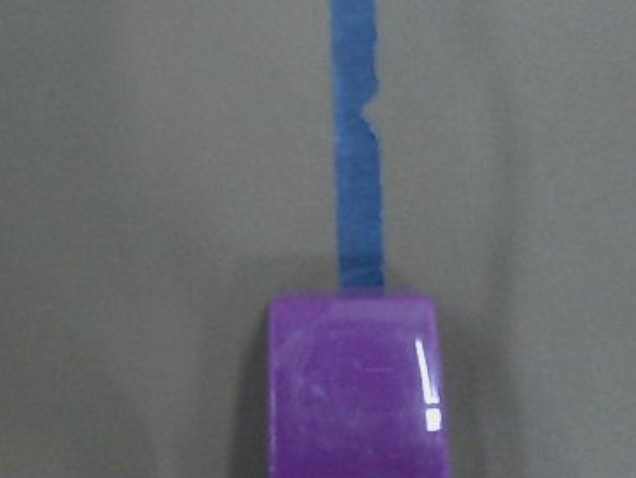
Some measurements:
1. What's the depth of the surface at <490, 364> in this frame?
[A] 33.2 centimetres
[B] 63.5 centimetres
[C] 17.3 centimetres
[C]
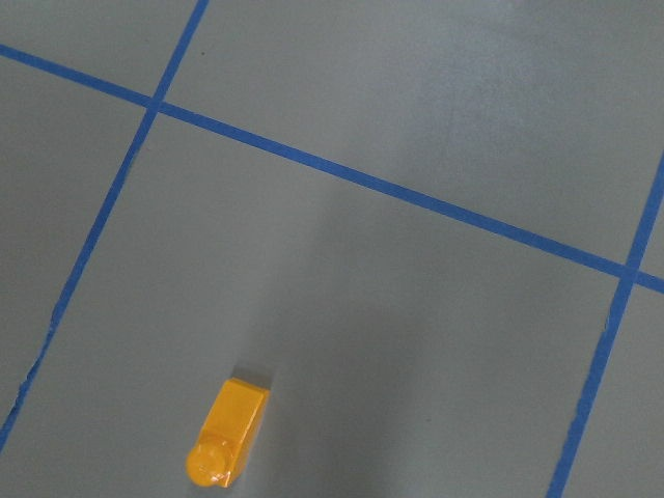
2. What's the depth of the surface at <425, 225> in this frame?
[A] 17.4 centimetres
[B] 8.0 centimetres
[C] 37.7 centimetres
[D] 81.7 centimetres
[C]
